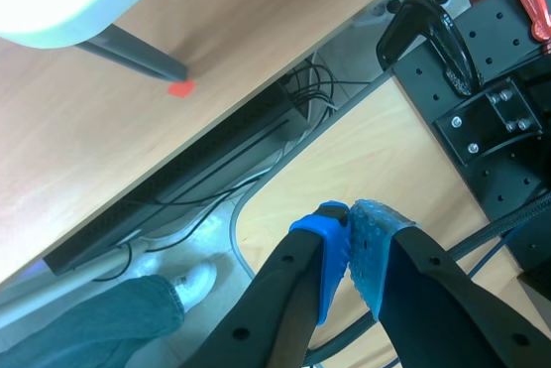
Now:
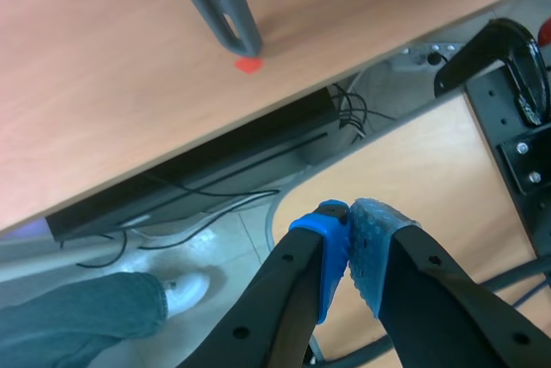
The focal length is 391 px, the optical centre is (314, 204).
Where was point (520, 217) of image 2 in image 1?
[468, 186]
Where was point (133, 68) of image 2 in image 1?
[73, 114]
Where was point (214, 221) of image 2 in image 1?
[210, 213]
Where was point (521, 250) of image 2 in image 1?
[474, 217]
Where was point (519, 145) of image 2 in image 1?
[453, 119]
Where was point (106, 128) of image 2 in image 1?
[63, 175]
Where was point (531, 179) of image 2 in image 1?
[470, 150]
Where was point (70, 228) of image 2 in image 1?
[67, 260]
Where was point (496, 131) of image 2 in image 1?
[430, 108]
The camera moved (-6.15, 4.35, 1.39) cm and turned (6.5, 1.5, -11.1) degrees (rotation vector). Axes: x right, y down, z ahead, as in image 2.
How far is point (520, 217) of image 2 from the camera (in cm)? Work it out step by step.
Match in image 1: (468, 186)
Lens distortion: small
Without the rotation = (468, 186) rotated by (-6.5, -1.5, 11.1) degrees = (453, 259)
Disparity in x = 453 − 520 = -67 px
Pixels from centre = 453 − 314 = 139 px
Depth = (focal length × move right − pixels from centre × move ahead) / disparity = (391 × (-6.15) − 139 × 1.39) / (-67) = (-2404.65 − 193.21) / (-67) = -2597.86 / (-67) = 38.8 cm
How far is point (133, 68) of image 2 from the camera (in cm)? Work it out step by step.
Match in image 1: (73, 114)
Lens distortion: small
Without the rotation = (73, 114) rotated by (-6.5, -1.5, 11.1) degrees = (83, 114)
Disparity in x = 83 − 133 = -50 px
Pixels from centre = 83 − 314 = -231 px
Depth = (focal length × move right − pixels from centre × move ahead) / disparity = (391 × (-6.15) − (-231) × 1.39) / (-50) = (-2404.65 − (-321.09)) / (-50) = -2083.56 / (-50) = 41.7 cm
